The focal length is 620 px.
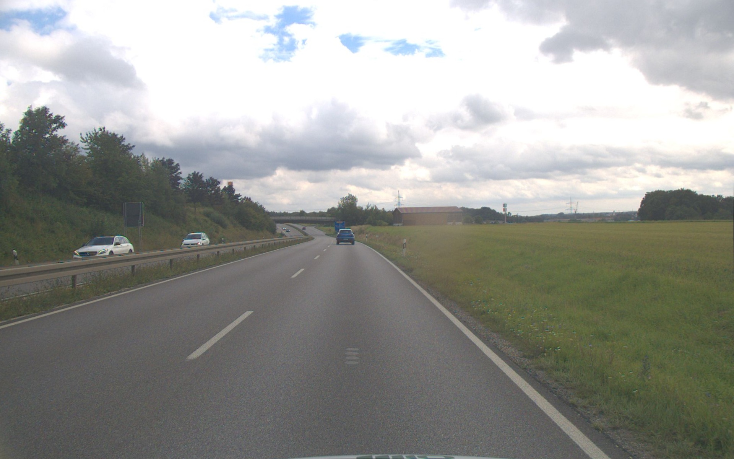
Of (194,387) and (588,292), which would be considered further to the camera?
(588,292)

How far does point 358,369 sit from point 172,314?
5449mm

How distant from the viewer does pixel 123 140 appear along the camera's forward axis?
2651 inches

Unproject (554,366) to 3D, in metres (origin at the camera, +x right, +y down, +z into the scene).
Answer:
(2.04, 1.51, 6.97)

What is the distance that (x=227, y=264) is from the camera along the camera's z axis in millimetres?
26496

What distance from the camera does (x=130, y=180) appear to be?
64.6 m

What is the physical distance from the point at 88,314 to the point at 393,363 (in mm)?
6707

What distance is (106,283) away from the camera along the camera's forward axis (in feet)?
49.9

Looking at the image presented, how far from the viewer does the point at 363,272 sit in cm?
2102

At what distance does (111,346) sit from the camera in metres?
8.05

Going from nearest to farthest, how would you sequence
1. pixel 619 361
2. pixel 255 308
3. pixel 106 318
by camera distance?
1. pixel 619 361
2. pixel 106 318
3. pixel 255 308

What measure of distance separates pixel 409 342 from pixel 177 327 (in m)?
3.77

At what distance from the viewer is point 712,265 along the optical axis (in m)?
16.7

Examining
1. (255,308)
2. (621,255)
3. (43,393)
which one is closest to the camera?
(43,393)

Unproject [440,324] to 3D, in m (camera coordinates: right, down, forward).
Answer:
(1.07, 1.49, 9.79)

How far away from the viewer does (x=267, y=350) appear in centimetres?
773

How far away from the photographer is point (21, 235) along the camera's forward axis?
4027cm

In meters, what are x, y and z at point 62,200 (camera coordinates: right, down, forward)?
(-28.62, -2.25, 56.95)

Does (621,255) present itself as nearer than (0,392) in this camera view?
No

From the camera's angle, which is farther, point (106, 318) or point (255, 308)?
point (255, 308)

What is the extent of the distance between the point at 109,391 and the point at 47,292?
9368 millimetres

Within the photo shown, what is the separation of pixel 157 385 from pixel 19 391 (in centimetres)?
124

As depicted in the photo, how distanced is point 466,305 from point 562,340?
443 centimetres
